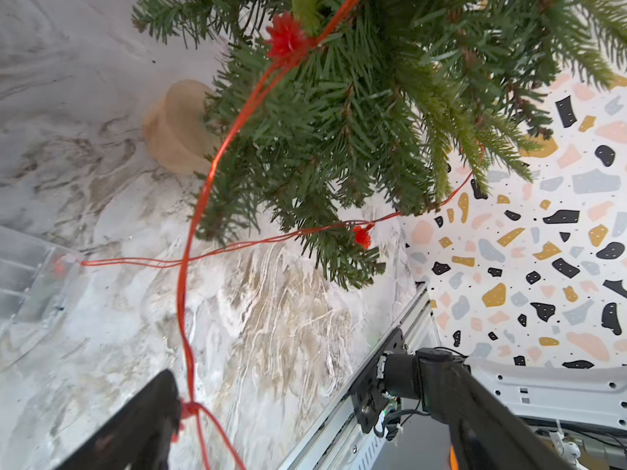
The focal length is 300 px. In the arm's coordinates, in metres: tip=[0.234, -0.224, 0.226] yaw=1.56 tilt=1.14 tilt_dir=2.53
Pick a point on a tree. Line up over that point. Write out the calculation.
Tree: pixel (493, 9)
Where the gripper would land: (83, 359)
Gap right in the picture ≈ 0.041 m
Gap up in the picture ≈ 0.142 m
Picture right, in the arm's axes = (cos(yaw), sin(yaw)) = (cos(1.56), sin(1.56)) = (0.011, 1.000)
Picture up, in the arm's axes = (-sin(yaw), cos(yaw)) = (-1.000, 0.011)
Move = gap right × picture right + gap up × picture up = 0.041 × (0.011, 1.000) + 0.142 × (-1.000, 0.011) = (-0.142, 0.043) m
Goal = tip + move = (0.234, -0.224) + (-0.142, 0.043) = (0.092, -0.181) m
Distance to move = √((-0.142)² + 0.043²) = 0.148 m
Lined up before the move (within 0.02 m)? 0.148 ≥ 0.02, so no
